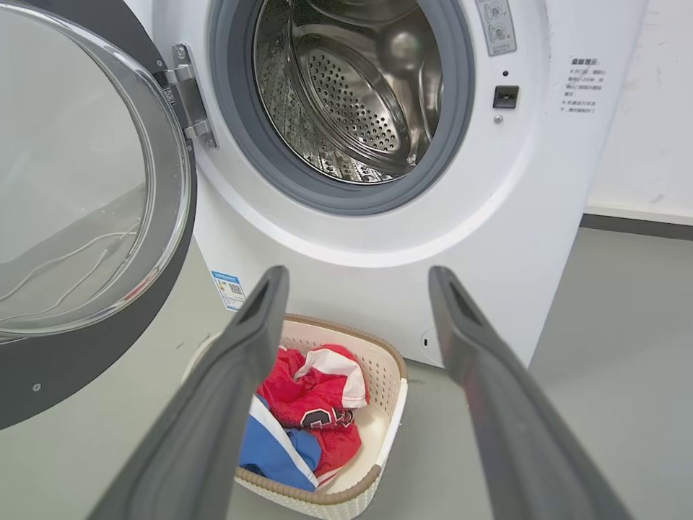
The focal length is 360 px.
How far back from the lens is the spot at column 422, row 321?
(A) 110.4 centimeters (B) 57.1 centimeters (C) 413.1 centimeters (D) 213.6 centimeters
B
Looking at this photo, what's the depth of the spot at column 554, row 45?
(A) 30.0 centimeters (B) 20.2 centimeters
A
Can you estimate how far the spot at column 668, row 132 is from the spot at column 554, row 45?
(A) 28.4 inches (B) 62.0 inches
A
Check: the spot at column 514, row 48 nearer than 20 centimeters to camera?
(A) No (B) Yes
A
